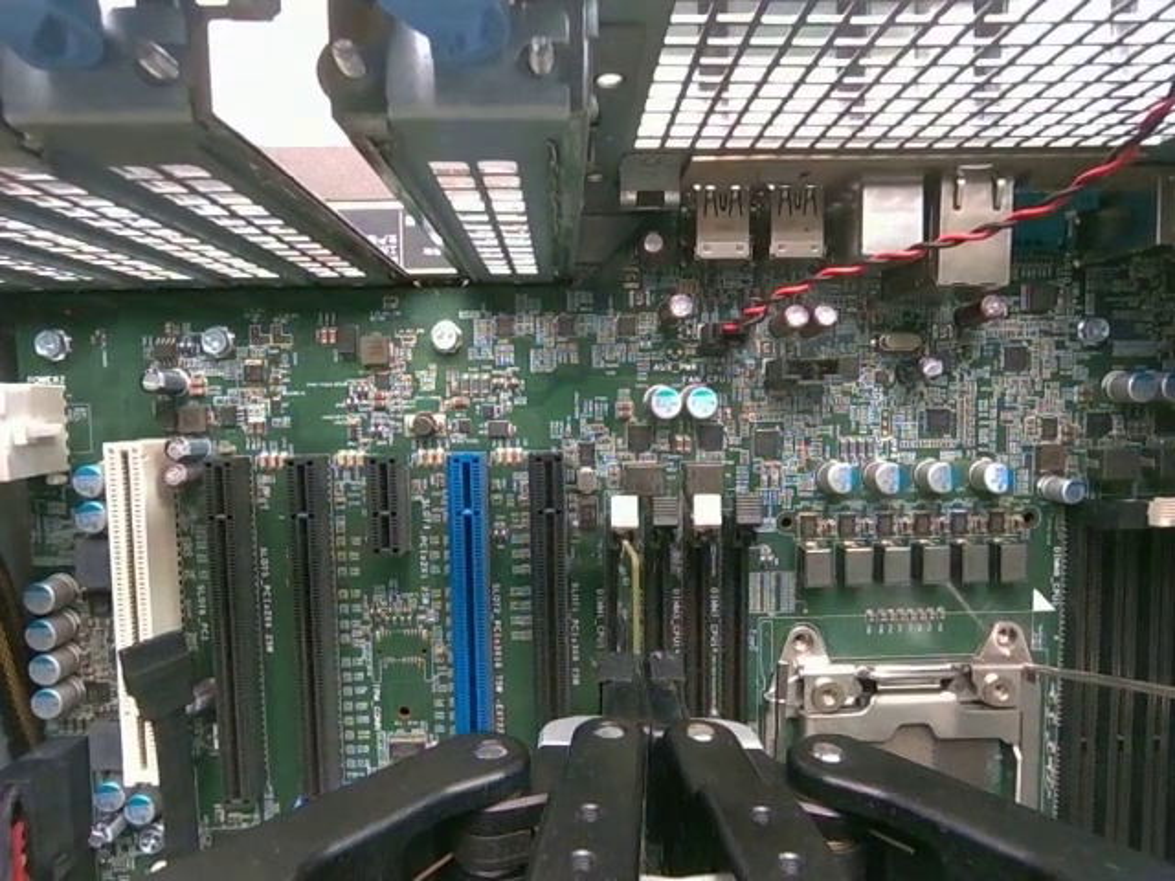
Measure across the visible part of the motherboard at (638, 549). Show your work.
Actual span ≈ 27.1 cm
Opposite edges: (45, 589), (1065, 521)
Span in pixels = √((1065 − 45)² + (589 − 521)²) = 1022 px
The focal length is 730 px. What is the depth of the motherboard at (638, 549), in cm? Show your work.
Depth = focal length × actual span ÷ span in pixels = 730 × 27.1 ÷ 1022 = 19.4 cm
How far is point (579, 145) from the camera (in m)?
0.091
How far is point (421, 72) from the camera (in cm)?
7.8
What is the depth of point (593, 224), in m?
0.186
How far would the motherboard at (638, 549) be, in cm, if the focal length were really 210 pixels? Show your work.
Depth = focal length × actual span ÷ span in pixels = 210 × 27.1 ÷ 1022 = 5.6 cm
